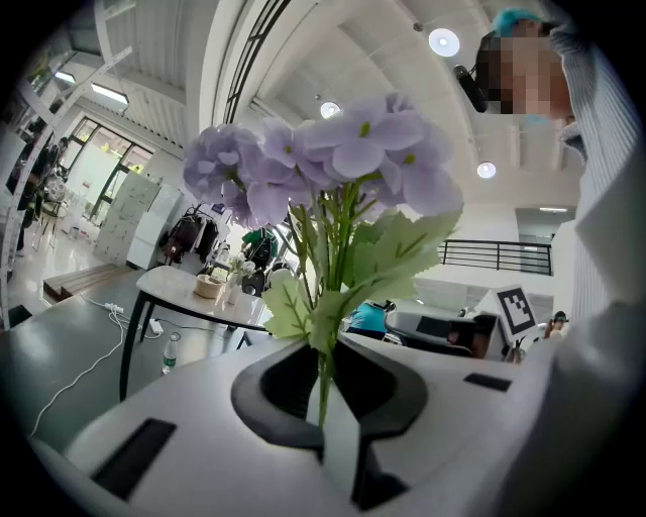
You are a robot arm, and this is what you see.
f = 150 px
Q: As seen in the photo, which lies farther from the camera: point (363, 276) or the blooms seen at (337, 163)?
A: point (363, 276)
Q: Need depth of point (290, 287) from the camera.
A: 11.1 centimeters
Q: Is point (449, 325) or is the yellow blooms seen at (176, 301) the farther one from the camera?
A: not in this picture
